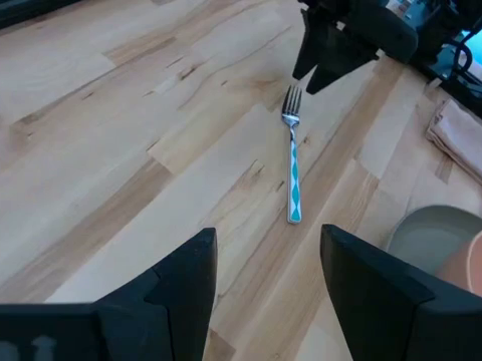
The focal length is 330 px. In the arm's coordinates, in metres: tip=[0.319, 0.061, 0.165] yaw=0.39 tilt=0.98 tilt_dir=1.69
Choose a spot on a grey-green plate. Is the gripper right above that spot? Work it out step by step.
Grey-green plate: at (440, 227)
Spot straight below the gripper: (167, 325)
Error right in the image ≈ 0.293 m
Error up in the image ≈ 0.118 m
Image right, in the arm's axes = (cos(yaw), sin(yaw)) = (cos(0.39), sin(0.39)) = (0.925, 0.380)
Image up, in the arm's axes = (-sin(yaw), cos(yaw)) = (-0.380, 0.925)
Move = error right × image right + error up × image up = 0.293 × (0.925, 0.380) + 0.118 × (-0.380, 0.925) = (0.226, 0.220) m
Target = tip + move = (0.319, 0.061) + (0.226, 0.220) = (0.545, 0.281) m
Length of the move = √(0.226² + 0.220²) = 0.315 m
Lined up (within 0.02 m)? 0.315 ≥ 0.02, so no
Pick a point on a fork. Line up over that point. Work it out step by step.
Fork: at (292, 96)
Spot straight below the gripper: (167, 325)
Error right in the image ≈ 0.124 m
Error up in the image ≈ 0.278 m
Image right, in the arm's axes = (cos(yaw), sin(yaw)) = (cos(0.39), sin(0.39)) = (0.925, 0.380)
Image up, in the arm's axes = (-sin(yaw), cos(yaw)) = (-0.380, 0.925)
Move = error right × image right + error up × image up = 0.124 × (0.925, 0.380) + 0.278 × (-0.380, 0.925) = (0.009, 0.304) m
Target = tip + move = (0.319, 0.061) + (0.009, 0.304) = (0.328, 0.365) m
Length of the move = √(0.009² + 0.304²) = 0.304 m
Lined up before the move (within 0.02 m)? 0.304 ≥ 0.02, so no
